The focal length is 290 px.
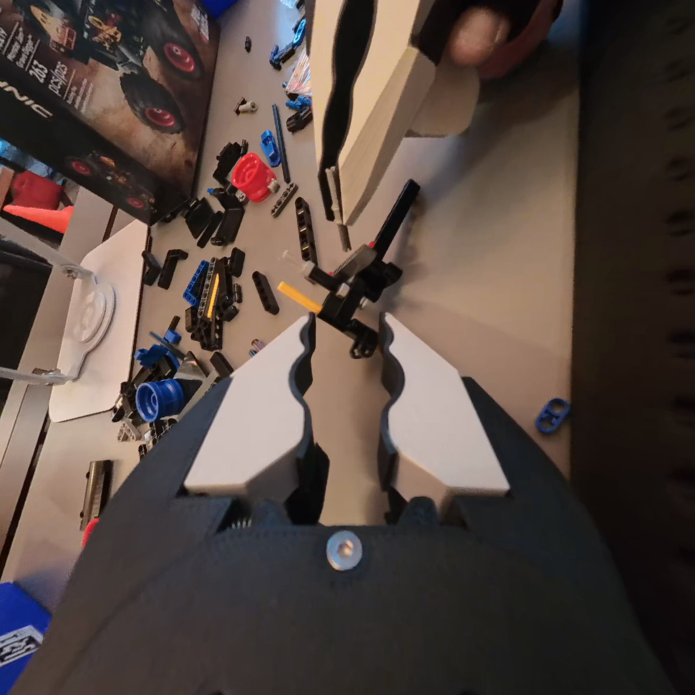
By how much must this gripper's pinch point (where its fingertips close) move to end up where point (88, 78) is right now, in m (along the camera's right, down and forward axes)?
(-0.202, -0.194, 0.075)

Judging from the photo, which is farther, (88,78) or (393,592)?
(88,78)

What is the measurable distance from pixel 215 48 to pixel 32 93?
0.243 m

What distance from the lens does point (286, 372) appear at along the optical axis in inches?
3.75

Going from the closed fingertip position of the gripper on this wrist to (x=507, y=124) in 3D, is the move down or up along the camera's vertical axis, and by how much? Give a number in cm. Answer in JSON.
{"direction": "up", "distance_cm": 10.7}

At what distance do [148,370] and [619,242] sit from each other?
31.8cm

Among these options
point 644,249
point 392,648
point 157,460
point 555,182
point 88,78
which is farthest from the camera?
point 88,78

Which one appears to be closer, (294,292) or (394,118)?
(394,118)

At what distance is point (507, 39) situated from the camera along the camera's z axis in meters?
0.102

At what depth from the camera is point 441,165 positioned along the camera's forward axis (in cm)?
17.5

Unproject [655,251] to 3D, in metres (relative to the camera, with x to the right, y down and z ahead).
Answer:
(0.109, -0.034, 0.104)

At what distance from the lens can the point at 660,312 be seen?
3.91 inches

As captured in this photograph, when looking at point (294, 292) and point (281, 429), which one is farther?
point (294, 292)

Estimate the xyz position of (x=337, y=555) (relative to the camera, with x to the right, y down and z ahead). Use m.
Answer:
(-0.002, 0.037, 0.051)

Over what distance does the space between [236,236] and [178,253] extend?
7.2cm

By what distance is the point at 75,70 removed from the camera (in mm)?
219

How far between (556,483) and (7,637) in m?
0.404

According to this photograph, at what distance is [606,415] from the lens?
104 mm

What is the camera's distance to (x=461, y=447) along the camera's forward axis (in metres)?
0.071

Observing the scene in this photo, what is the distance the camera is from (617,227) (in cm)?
11.3

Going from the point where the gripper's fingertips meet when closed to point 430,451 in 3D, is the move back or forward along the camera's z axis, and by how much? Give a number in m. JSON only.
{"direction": "back", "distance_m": 0.082}

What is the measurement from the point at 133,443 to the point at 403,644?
0.985 ft

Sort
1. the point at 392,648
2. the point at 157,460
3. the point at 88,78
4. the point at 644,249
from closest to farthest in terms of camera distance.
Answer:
the point at 392,648
the point at 157,460
the point at 644,249
the point at 88,78

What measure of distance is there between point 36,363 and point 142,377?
0.308 m

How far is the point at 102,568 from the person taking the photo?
1.98 inches

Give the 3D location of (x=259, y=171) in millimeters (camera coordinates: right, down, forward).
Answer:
(-70, -139, 230)

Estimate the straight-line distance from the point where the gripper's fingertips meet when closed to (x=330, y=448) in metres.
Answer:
0.076
